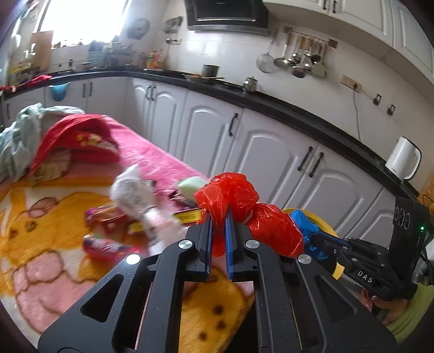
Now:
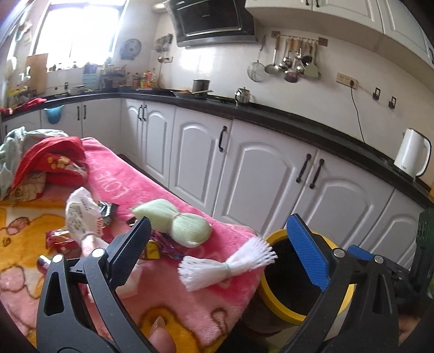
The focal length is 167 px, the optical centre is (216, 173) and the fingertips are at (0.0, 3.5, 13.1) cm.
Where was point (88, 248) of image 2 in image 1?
[156, 220]
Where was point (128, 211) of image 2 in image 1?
[165, 186]
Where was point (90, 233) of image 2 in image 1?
[153, 206]
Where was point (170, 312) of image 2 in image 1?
[220, 271]
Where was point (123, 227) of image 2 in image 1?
[165, 201]
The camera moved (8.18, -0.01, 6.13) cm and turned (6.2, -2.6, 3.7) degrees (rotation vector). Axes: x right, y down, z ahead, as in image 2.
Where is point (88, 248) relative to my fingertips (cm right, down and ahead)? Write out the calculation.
Same point in image 1: (156, 220)
Lens distortion: too large to triangulate
Estimated depth ≈ 13.1 cm
Right of the camera ≈ -14.4 cm
Down from the camera ≈ 8.4 cm
From the fingertips = (right, down, depth) - fingertips = (-14.4, 8.4, 13.1) - (0.0, 3.5, 13.1) = (-14.4, 4.9, 0.0) cm
Would closing now pinch that exact spot? no
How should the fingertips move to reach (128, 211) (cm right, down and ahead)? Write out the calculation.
Same point in image 1: (165, 186)
Lens distortion: too large to triangulate
Estimated depth ≈ 29.6 cm
Right of the camera ≈ -17.6 cm
Down from the camera ≈ 7.6 cm
From the fingertips = (right, down, depth) - fingertips = (-17.6, 7.6, 29.6) - (0.0, 3.5, 13.1) = (-17.6, 4.1, 16.5) cm
Would closing now pinch that exact spot? no
